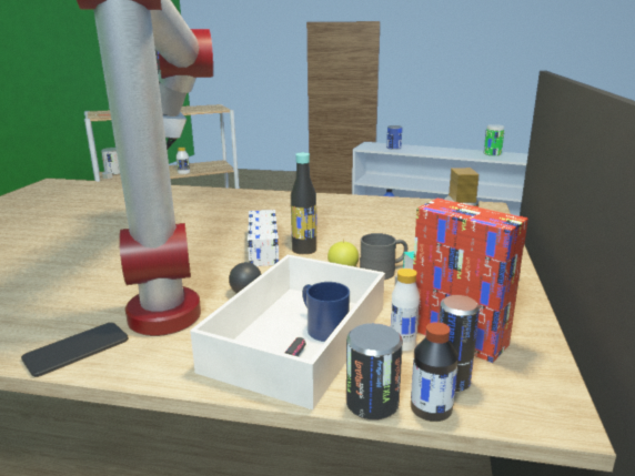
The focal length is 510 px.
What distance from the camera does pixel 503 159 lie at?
91.51 inches

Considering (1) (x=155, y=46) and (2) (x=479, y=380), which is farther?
(1) (x=155, y=46)

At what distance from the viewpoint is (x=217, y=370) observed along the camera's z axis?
767 mm

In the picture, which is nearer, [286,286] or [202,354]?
[202,354]

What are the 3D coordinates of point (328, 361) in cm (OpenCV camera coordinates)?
(1.5, 17.5, 73.4)

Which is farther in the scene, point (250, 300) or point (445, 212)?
point (250, 300)

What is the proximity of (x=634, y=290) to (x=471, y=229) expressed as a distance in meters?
0.235

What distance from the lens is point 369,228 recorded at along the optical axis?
4.441ft

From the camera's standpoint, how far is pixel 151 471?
1.800m

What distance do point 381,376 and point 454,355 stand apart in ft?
0.326

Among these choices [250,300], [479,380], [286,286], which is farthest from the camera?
[286,286]

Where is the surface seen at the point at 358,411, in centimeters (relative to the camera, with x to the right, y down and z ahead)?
(5.4, 23.1, 68.8)

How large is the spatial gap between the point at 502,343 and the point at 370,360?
0.280 m

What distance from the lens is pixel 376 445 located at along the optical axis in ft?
6.192

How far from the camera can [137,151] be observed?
2.543 feet

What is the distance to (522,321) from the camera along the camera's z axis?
915mm

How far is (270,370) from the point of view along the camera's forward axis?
0.720 metres

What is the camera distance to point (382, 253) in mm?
1046

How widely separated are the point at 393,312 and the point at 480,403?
0.614ft

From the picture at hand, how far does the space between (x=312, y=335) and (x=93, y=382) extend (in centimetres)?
34.0

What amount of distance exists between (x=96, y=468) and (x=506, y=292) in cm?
164.8

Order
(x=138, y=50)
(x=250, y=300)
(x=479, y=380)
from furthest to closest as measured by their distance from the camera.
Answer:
(x=250, y=300), (x=479, y=380), (x=138, y=50)

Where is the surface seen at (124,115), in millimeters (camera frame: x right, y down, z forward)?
(-280, -178, 750)
